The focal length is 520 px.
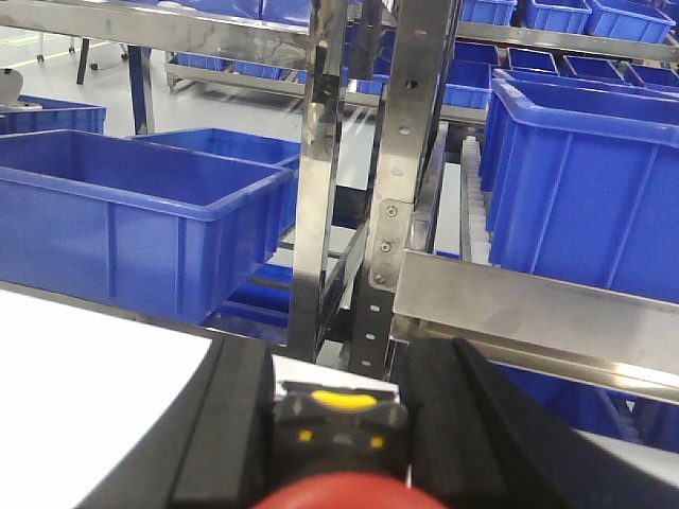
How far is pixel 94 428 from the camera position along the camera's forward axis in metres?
0.50

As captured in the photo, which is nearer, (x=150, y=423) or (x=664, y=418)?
(x=150, y=423)

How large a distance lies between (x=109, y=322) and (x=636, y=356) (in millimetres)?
566

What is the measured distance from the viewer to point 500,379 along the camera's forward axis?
0.10 metres

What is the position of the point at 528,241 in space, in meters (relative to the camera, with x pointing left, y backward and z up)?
(-0.175, -0.480, -0.005)

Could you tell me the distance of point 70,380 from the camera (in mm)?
549

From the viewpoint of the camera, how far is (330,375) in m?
0.59

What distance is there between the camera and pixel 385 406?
10.0cm

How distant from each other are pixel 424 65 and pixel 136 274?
1.495 ft

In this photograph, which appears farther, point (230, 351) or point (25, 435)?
point (25, 435)

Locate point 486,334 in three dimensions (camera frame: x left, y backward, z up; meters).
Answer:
(-0.149, -0.526, -0.099)

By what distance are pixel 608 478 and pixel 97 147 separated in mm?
1105

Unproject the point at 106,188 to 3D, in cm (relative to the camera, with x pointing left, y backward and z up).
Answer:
(29.1, -66.8, 6.1)

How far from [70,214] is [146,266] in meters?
0.12

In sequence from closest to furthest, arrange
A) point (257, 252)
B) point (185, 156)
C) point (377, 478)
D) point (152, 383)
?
point (377, 478) < point (152, 383) < point (257, 252) < point (185, 156)

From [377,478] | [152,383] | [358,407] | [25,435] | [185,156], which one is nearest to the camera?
[377,478]

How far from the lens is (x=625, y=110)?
82.1cm

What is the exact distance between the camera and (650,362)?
0.48 meters

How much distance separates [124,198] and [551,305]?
50.7 cm

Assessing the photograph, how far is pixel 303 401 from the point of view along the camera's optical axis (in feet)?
0.32

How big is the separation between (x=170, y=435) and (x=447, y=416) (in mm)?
45

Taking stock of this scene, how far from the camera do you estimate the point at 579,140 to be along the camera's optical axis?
436 millimetres

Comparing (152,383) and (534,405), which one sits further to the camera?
(152,383)
